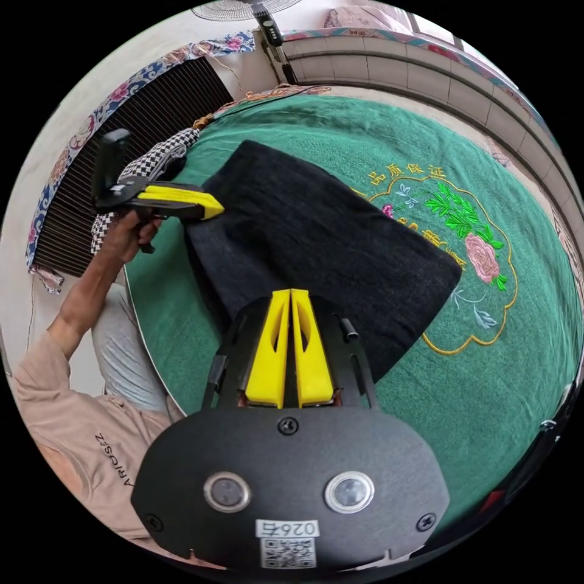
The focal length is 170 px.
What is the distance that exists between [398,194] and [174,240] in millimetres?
505

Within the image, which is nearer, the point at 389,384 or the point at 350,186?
the point at 389,384

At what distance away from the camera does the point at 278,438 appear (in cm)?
4.3

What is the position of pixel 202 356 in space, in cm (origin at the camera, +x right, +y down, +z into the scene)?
(-15.9, 10.4, 26.8)

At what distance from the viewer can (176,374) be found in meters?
0.276

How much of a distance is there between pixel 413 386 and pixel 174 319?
1.427 feet

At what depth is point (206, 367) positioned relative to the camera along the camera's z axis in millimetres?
263

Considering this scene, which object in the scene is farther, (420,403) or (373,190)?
(373,190)

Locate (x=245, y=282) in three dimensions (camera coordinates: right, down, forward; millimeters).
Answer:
(-71, -23, 249)

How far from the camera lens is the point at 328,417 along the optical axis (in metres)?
0.048

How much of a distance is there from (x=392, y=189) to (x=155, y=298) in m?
0.563

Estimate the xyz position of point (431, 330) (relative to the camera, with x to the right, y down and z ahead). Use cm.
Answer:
(19.5, 4.6, 19.2)

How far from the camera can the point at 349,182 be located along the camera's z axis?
27.5cm

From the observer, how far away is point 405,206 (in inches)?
9.35

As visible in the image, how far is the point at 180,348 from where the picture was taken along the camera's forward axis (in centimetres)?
28.4

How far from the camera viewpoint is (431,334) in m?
0.191

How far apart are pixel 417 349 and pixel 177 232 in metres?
0.550

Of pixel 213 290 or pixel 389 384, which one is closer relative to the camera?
pixel 389 384

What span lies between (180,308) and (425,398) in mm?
451

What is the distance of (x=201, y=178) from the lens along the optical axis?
1.359ft

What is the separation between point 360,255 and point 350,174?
7.55 inches
